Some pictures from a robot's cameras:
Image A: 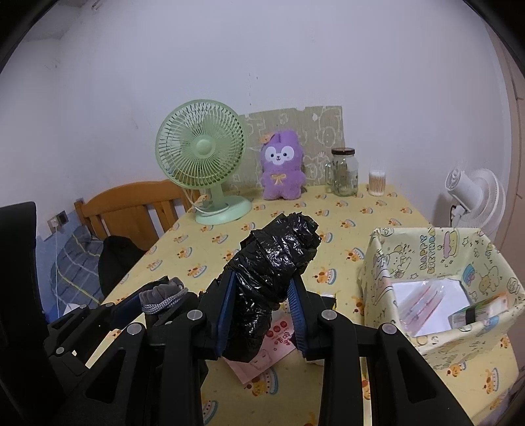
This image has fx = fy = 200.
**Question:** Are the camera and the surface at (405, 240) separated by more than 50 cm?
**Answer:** no

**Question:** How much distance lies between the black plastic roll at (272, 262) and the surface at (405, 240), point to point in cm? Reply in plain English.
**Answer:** As the crow flies, the black plastic roll at (272, 262) to the surface at (405, 240) is 20.2 cm.

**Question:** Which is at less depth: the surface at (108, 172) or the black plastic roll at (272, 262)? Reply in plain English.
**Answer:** Of the surface at (108, 172) and the black plastic roll at (272, 262), the lower depth value goes to the black plastic roll at (272, 262).

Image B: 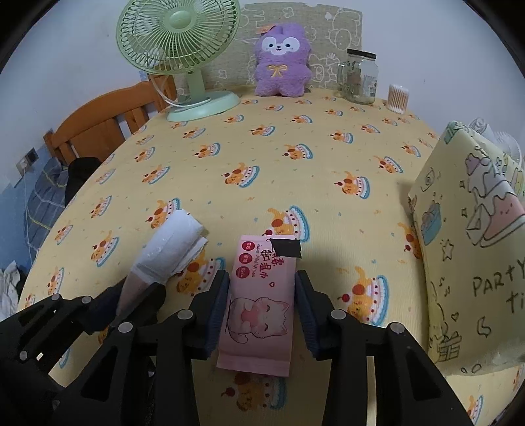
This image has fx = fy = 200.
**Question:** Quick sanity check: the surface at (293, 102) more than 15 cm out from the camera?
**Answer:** yes

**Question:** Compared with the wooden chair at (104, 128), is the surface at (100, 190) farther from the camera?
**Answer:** no

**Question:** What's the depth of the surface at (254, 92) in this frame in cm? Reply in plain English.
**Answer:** The surface at (254, 92) sits 45.6 cm from the camera.

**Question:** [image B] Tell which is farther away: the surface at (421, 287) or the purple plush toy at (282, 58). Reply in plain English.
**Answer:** Of the pair the surface at (421, 287) and the purple plush toy at (282, 58), the one farther out is the purple plush toy at (282, 58).

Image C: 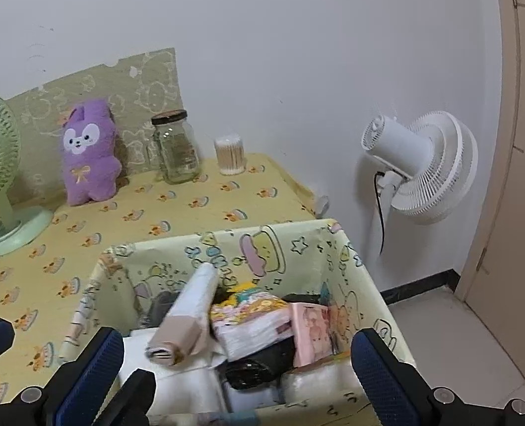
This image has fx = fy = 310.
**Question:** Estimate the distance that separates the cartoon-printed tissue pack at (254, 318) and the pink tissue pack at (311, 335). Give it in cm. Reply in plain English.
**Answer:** The distance separating the cartoon-printed tissue pack at (254, 318) and the pink tissue pack at (311, 335) is roughly 4.0 cm.

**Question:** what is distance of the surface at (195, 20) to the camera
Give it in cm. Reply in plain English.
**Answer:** From where the picture was taken, the surface at (195, 20) is about 57.0 cm away.

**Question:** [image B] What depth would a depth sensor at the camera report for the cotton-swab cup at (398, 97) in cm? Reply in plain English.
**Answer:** The range from the camera to the cotton-swab cup at (398, 97) is 33.9 cm.

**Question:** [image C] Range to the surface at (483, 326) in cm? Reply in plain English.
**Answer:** Measured from the camera, the surface at (483, 326) is 102.4 cm away.

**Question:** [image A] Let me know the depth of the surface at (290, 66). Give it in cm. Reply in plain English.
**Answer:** The distance from the camera to the surface at (290, 66) is 51.0 cm.

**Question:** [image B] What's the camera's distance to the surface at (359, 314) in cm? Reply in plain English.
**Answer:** The range from the camera to the surface at (359, 314) is 11.1 cm.

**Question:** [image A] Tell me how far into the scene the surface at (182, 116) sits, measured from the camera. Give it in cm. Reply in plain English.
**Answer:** The distance between the lens and the surface at (182, 116) is 38.1 cm.

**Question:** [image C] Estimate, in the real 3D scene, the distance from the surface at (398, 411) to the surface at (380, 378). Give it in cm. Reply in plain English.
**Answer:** A straight line from the surface at (398, 411) to the surface at (380, 378) would be 1.5 cm long.

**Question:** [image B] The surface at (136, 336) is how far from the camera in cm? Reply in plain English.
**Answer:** In camera coordinates, the surface at (136, 336) has a depth of 6.2 cm.

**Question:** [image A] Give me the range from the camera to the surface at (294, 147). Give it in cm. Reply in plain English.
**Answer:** From the look of it, the surface at (294, 147) is 58.8 cm from the camera.

